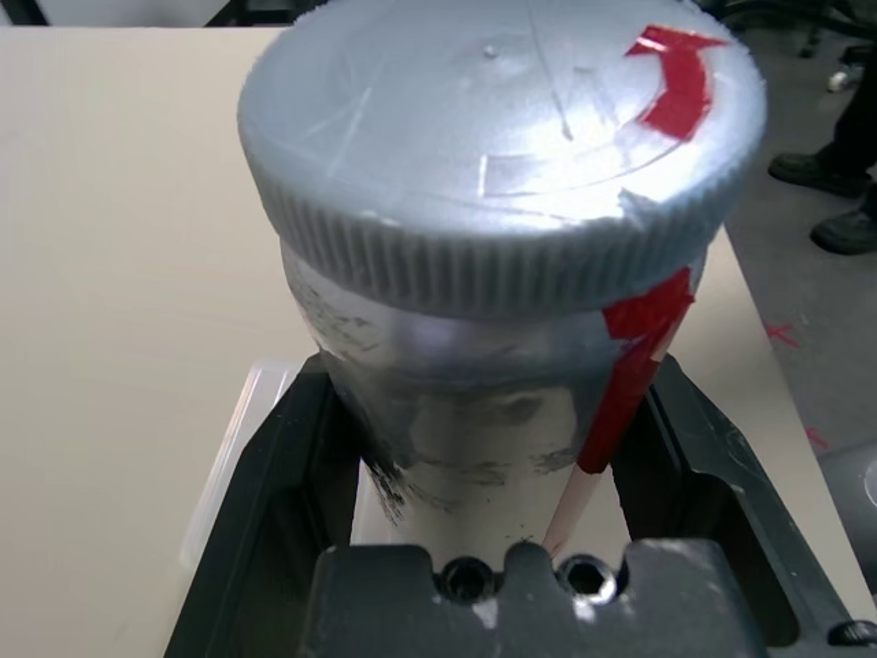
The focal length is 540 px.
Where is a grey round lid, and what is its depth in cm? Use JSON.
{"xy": [458, 156], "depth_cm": 5.5}
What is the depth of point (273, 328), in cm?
29.9
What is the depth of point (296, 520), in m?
0.08
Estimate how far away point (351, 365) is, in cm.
7.4
